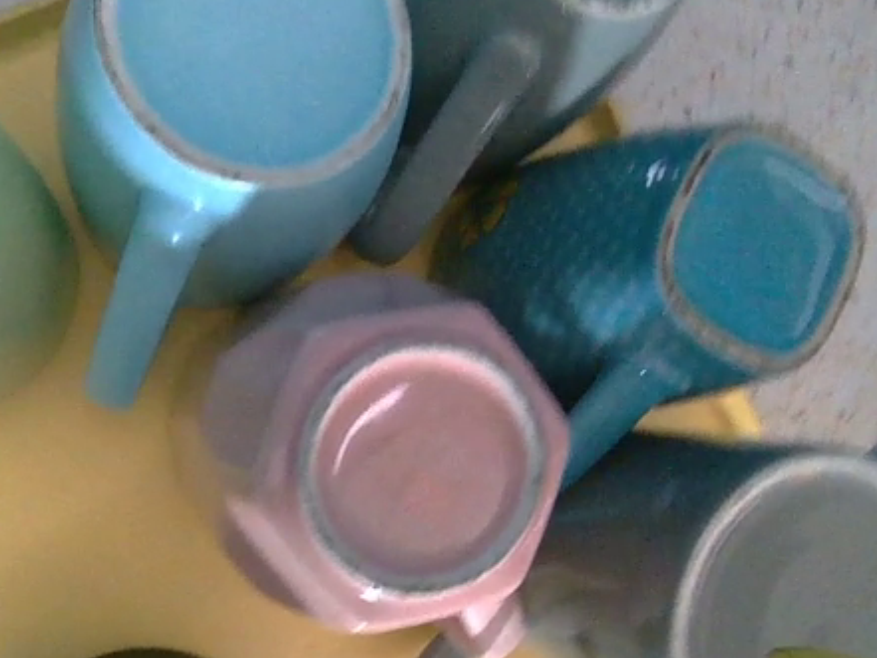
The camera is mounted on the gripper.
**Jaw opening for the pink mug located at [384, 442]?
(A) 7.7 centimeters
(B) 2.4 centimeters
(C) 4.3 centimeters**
A

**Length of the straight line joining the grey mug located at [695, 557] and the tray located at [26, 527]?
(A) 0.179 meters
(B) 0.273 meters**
A

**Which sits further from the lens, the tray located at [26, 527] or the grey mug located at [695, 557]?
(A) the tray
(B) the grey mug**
A

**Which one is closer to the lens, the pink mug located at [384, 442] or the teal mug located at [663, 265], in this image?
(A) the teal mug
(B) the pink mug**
B

